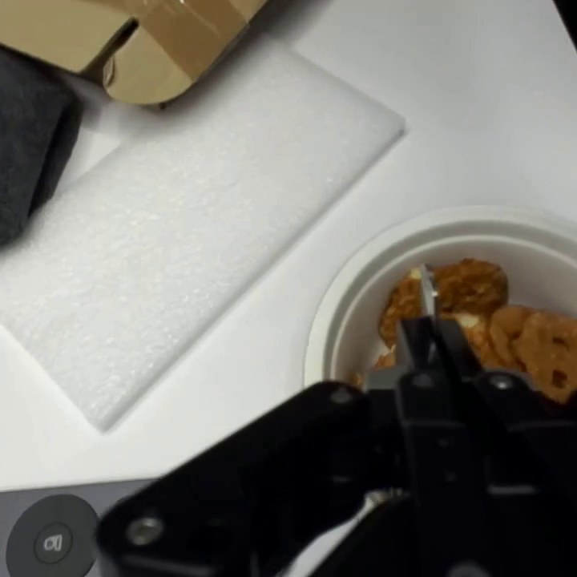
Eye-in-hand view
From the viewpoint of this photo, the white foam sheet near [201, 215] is 31.7 centimetres away.
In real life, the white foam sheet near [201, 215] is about 23.2 centimetres long.
